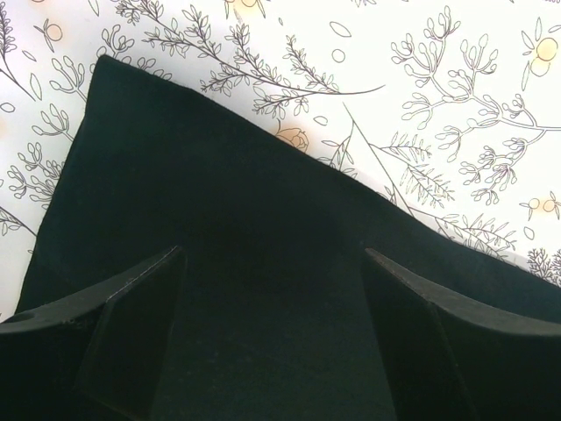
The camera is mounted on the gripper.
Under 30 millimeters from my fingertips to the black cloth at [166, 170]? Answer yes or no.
no
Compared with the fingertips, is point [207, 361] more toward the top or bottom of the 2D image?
bottom
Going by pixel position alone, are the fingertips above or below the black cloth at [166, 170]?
below
